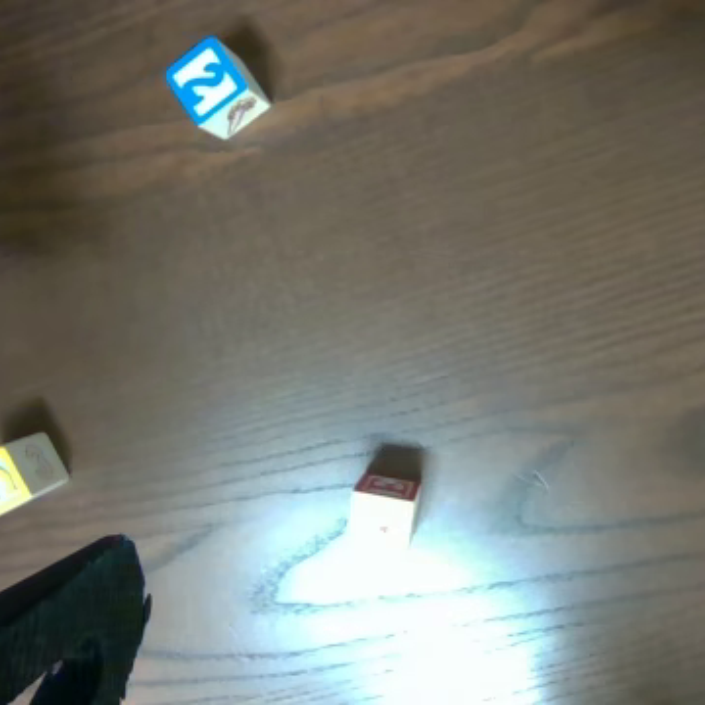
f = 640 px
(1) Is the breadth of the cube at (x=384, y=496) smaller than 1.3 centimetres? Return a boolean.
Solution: False
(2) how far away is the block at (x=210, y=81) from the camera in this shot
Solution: 28.2 centimetres
